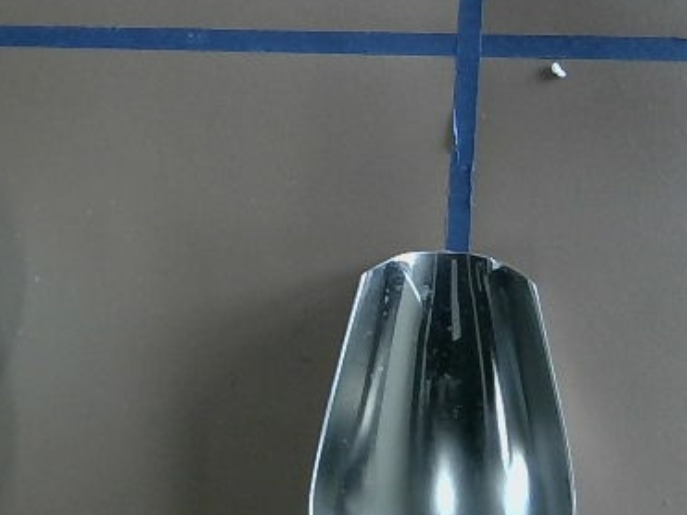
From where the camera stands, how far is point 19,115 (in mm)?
393

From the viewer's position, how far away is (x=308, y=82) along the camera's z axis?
1.225 feet

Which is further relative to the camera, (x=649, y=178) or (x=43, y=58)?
(x=43, y=58)

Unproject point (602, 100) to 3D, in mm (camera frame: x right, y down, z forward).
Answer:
(109, -66, 354)

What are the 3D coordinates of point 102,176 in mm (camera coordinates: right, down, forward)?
(-107, -36, 386)

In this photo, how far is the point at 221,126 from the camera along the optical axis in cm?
37.8

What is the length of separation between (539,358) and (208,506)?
0.15 meters

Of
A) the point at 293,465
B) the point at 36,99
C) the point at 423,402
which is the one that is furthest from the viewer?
the point at 36,99

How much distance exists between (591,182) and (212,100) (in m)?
0.17

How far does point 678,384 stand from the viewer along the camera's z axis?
1.128 feet

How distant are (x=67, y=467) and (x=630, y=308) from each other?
0.822ft

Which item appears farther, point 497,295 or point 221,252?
point 221,252

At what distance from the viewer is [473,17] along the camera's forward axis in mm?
364

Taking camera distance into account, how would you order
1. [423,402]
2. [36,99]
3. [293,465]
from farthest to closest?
[36,99] > [293,465] > [423,402]

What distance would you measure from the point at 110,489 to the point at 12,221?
127 millimetres

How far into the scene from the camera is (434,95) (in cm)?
36.5

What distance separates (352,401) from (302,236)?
7.6 centimetres

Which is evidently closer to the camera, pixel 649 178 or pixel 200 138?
pixel 649 178

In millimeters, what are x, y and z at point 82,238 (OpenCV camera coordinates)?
(-116, -9, 385)

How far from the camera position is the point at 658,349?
34.6 centimetres

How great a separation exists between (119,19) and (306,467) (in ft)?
0.71

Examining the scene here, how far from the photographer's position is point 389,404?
0.34m

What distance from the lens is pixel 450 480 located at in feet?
1.08
